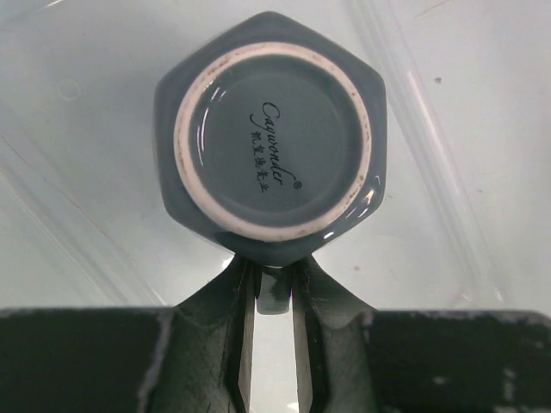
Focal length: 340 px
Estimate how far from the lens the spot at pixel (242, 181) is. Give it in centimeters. 9.2
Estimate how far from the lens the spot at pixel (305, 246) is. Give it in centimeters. 9.3
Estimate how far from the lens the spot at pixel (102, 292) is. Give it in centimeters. 20.3
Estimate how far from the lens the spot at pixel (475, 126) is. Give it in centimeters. 27.3
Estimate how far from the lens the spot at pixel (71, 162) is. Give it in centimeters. 18.5
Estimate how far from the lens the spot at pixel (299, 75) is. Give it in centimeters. 8.8
